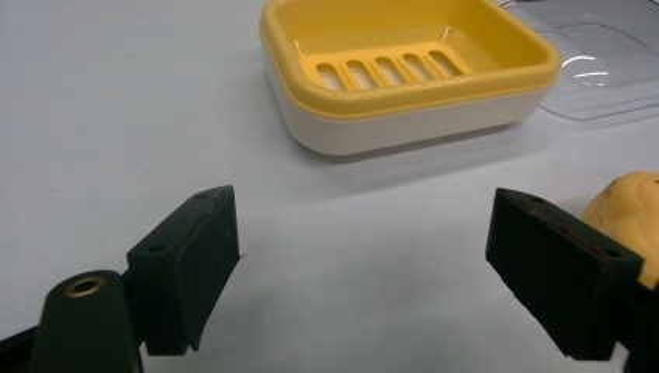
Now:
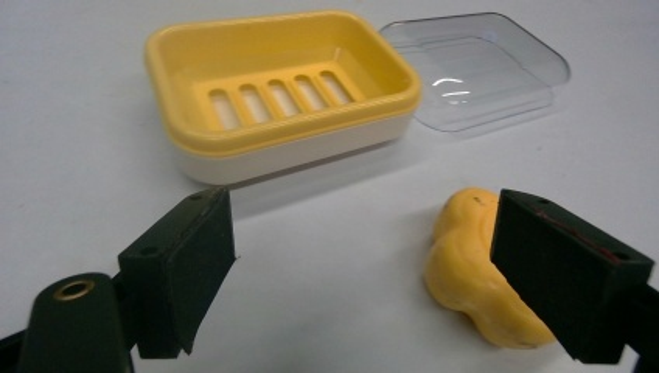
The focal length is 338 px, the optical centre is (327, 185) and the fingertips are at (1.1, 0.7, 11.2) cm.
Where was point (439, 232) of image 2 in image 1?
[595, 223]
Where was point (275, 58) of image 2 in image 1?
[384, 35]
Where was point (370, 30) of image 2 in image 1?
[490, 2]
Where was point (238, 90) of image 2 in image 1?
[346, 66]
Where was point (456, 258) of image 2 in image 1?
[645, 250]
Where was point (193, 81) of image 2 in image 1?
[302, 54]
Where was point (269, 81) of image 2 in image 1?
[377, 58]
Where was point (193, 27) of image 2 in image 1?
out of view
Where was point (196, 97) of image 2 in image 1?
[305, 69]
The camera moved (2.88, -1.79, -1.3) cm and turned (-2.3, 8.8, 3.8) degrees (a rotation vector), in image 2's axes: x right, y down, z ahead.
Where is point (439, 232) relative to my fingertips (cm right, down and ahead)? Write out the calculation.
Same point in image 1: (595, 223)
Lens distortion: small
Without the rotation = (595, 223) rotated by (2.3, -8.8, -3.8) degrees = (520, 192)
Shift in x = 520 - 439 = 81 px
Pixels from centre = 520 - 327 = 193 px
Depth = (focal length * move right - pixels from centre * move ahead) / shift = (338 * 2.88 - 193 * (-1.3)) / 81 = (973.44 - (-250.9)) / 81 = 1224.34 / 81 = 15.1 cm
Right of the camera = (x - centre x) * depth / focal length = (439 - 327) * 15.1 / 338 = 5.0 cm
Down from the camera = (y - centre y) * depth / focal length = (232 - 185) * 15.1 / 338 = 2.1 cm
Offset = (right, down, depth) - fingertips = (5.0, 2.1, 15.1) - (1.1, 0.7, 11.2) = (3.9, 1.4, 3.9) cm
Would the fingertips close on that exact spot? no
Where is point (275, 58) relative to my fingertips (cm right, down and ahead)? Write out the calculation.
Same point in image 1: (384, 35)
Lens distortion: small
Without the rotation = (384, 35) rotated by (2.3, -8.8, -3.8) degrees = (322, 19)
Shift in x = 322 - 275 = 47 px
Pixels from centre = 322 - 327 = -5 px
Depth = (focal length * move right - pixels from centre * move ahead) / shift = (338 * 2.88 - (-5) * (-1.3)) / 47 = (973.44 - 6.5) / 47 = 966.94 / 47 = 20.6 cm
Right of the camera = (x - centre x) * depth / focal length = (275 - 327) * 20.6 / 338 = -3.2 cm
Down from the camera = (y - centre y) * depth / focal length = (58 - 185) * 20.6 / 338 = -7.7 cm
Offset = (right, down, depth) - fingertips = (-3.2, -7.7, 20.6) - (1.1, 0.7, 11.2) = (-4.3, -8.4, 9.4) cm
Would the fingertips close on that exact spot? no
